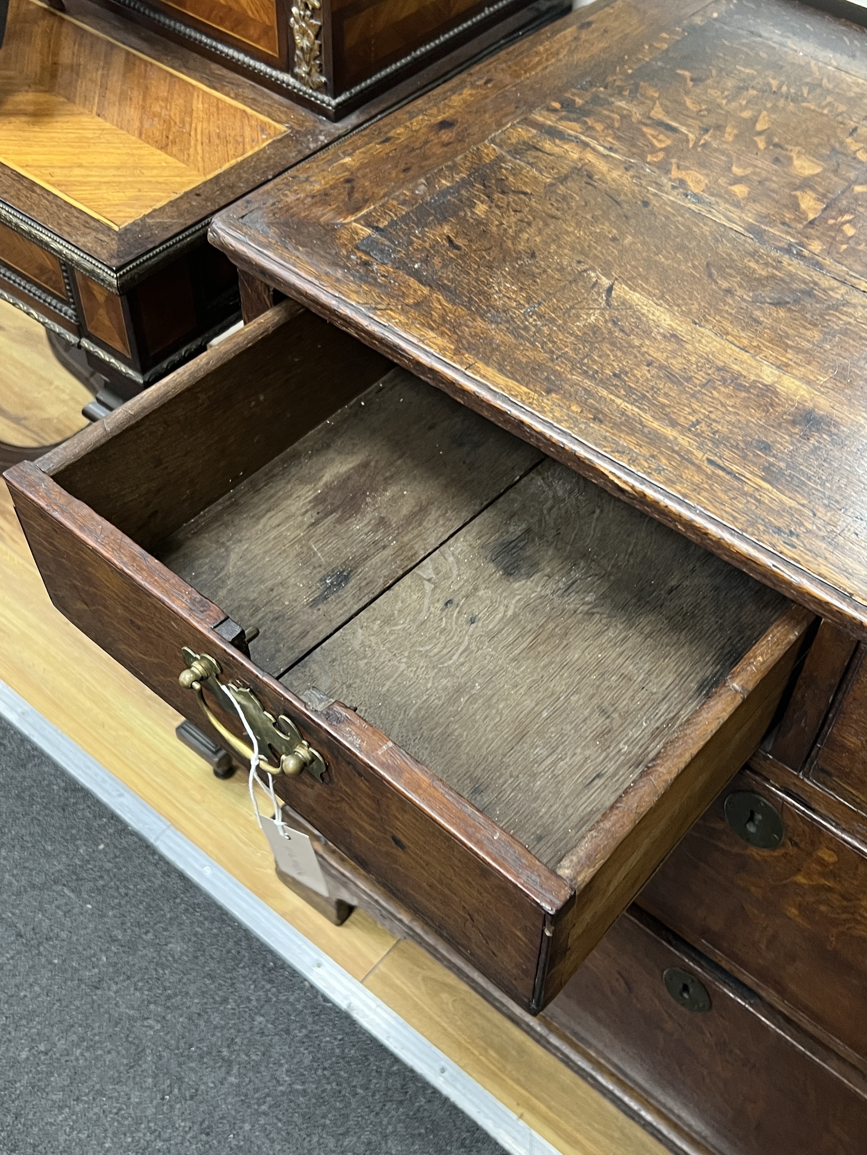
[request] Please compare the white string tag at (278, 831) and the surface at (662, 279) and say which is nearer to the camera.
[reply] surface at (662, 279)
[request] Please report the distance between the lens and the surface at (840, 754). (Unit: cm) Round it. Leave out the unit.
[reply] 78
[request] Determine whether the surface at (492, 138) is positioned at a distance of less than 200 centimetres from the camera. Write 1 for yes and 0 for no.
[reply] 1
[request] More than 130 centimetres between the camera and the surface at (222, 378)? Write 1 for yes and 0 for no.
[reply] 0
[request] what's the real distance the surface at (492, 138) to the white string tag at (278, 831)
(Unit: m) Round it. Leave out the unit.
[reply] 0.41
